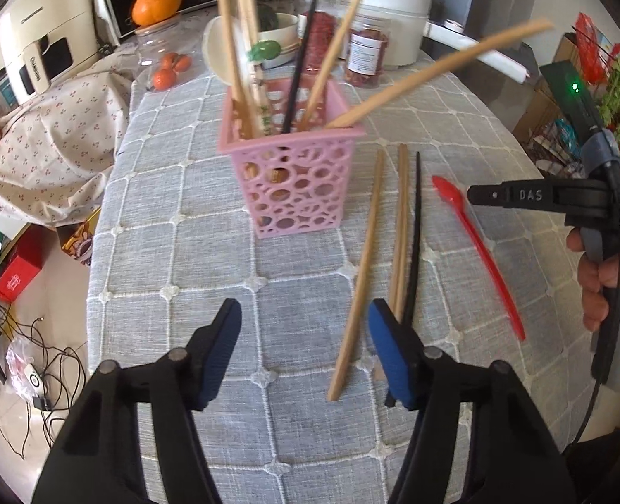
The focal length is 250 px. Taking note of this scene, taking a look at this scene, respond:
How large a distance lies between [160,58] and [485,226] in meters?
0.521

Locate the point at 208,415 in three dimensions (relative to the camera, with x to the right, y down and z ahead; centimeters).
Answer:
(-6.9, 11.6, 14.1)

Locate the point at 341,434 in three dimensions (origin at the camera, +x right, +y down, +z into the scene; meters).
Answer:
(0.022, 0.124, 0.139)

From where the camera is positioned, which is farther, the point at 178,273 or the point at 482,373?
the point at 178,273

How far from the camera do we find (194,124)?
0.266m

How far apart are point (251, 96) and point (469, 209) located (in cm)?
22.5

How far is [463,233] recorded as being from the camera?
20.9cm

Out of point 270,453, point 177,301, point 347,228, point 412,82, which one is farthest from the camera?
point 347,228

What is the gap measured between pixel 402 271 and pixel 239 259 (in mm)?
128

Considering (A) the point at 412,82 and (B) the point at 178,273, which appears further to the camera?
(B) the point at 178,273

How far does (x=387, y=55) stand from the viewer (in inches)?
12.12

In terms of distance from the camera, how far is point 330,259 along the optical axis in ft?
0.643

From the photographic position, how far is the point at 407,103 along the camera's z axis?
29.8 cm

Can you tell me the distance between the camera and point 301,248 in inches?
7.88

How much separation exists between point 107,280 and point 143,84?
35.8cm

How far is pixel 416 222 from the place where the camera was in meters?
0.210

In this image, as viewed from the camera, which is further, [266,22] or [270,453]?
[266,22]

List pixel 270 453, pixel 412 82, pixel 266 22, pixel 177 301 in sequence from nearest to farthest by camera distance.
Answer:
1. pixel 412 82
2. pixel 270 453
3. pixel 177 301
4. pixel 266 22

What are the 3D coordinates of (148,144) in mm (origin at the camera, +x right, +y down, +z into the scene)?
(-203, -132, 251)

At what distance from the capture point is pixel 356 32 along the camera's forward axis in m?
0.235

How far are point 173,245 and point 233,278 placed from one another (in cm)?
6.5

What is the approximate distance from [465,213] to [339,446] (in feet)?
0.760

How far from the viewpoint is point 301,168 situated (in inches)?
5.61
